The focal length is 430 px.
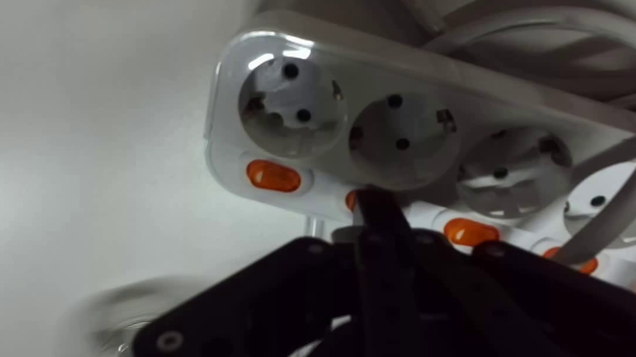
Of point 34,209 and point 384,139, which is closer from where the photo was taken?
point 384,139

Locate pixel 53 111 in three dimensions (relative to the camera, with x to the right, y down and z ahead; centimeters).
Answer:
(-13.2, -3.3, 20.9)

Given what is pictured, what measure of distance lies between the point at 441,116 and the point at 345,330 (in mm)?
93

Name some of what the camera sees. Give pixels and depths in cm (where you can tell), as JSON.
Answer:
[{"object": "extension cord", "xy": [457, 152]}, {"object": "orange oval switch", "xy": [350, 200], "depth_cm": 17.2}]

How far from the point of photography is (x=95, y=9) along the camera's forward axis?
18.9cm

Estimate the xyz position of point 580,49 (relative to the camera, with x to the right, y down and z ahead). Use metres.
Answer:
(0.113, -0.056, 0.192)

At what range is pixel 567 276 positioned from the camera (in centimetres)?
11.3

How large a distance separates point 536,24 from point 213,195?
0.170 metres

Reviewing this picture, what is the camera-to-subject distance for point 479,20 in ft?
0.601

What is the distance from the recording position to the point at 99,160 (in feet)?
0.724

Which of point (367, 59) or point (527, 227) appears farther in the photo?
point (527, 227)

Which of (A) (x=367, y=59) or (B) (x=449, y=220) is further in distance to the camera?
(B) (x=449, y=220)

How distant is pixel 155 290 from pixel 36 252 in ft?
0.235

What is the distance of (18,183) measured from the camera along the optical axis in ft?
0.742

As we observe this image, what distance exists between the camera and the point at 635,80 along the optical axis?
7.68 inches

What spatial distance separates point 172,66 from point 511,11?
0.495 ft

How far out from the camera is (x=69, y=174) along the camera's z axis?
0.734ft

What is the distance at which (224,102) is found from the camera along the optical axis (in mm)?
152
